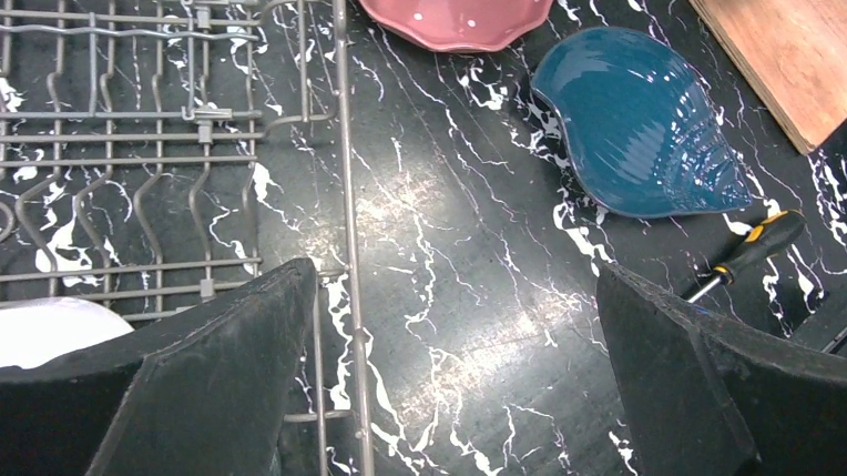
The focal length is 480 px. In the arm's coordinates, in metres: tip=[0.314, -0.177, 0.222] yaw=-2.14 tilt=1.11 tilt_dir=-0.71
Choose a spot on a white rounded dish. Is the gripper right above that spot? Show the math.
White rounded dish: pixel (44, 332)
Going straight down, the gripper lands at: (378, 296)
Offset right in the image ≈ -0.175 m
Offset up in the image ≈ -0.023 m
Image right, in the arm's axes = (cos(yaw), sin(yaw)) = (cos(-2.14), sin(-2.14)) = (-0.539, -0.842)
Image up, in the arm's axes = (-sin(yaw), cos(yaw)) = (0.842, -0.539)
Move = offset right × image right + offset up × image up = -0.175 × (-0.539, -0.842) + (-0.023) × (0.842, -0.539) = (0.075, 0.160) m
New position = tip + move = (0.314, -0.177) + (0.075, 0.160) = (0.389, -0.017) m
Length of the move = √(0.075² + 0.160²) = 0.177 m
Lined up (within 0.02 m)? 0.177 ≥ 0.02, so no
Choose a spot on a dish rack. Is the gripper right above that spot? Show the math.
Dish rack: pixel (166, 132)
Going straight down, the gripper lands at: (378, 296)
Offset right in the image ≈ -0.148 m
Offset up in the image ≈ 0.106 m
Image right, in the arm's axes = (cos(yaw), sin(yaw)) = (cos(-2.14), sin(-2.14)) = (-0.539, -0.842)
Image up, in the arm's axes = (-sin(yaw), cos(yaw)) = (0.842, -0.539)
Move = offset right × image right + offset up × image up = -0.148 × (-0.539, -0.842) + 0.106 × (0.842, -0.539) = (0.169, 0.067) m
New position = tip + move = (0.314, -0.177) + (0.169, 0.067) = (0.483, -0.110) m
Length of the move = √(0.169² + 0.067²) = 0.182 m
Lined up (within 0.02 m)? 0.182 ≥ 0.02, so no
